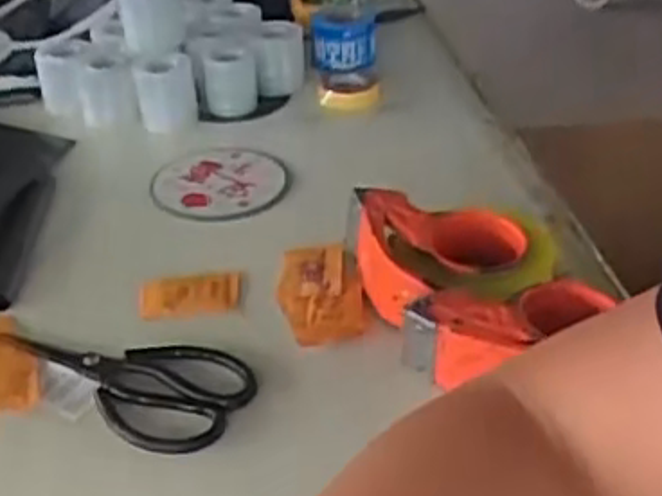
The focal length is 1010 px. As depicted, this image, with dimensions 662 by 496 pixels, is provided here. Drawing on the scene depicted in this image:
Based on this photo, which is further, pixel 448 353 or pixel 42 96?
pixel 42 96

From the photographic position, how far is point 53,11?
157.3 cm

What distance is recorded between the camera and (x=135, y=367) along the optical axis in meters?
0.782

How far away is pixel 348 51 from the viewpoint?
1.236 m

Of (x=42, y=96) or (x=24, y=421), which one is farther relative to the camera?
(x=42, y=96)

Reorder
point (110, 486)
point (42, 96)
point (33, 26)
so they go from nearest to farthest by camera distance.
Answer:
point (110, 486) → point (42, 96) → point (33, 26)

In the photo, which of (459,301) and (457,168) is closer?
(459,301)

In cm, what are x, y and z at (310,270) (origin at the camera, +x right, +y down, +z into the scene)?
(-1.8, 2.0, 88.0)

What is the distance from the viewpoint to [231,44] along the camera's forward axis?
120.2 centimetres

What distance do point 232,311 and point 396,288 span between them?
138 millimetres

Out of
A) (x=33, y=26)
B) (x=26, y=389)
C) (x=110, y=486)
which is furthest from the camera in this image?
(x=33, y=26)

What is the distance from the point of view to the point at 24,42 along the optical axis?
130.8 cm

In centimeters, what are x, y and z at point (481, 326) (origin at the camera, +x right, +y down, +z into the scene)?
(10.8, 5.6, 72.2)

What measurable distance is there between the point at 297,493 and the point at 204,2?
2.933ft

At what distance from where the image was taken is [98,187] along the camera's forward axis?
1.036 m

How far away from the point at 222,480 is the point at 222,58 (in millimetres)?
625

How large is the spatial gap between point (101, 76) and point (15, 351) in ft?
1.450

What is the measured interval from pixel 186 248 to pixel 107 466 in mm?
340

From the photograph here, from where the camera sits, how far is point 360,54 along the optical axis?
48.87 inches

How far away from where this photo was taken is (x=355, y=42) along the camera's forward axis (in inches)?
48.94

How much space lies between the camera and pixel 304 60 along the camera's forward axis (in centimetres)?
123.2

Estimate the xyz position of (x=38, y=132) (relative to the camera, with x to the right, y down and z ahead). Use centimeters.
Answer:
(-34.0, -13.5, 117.5)

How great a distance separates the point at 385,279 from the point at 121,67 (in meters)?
0.532
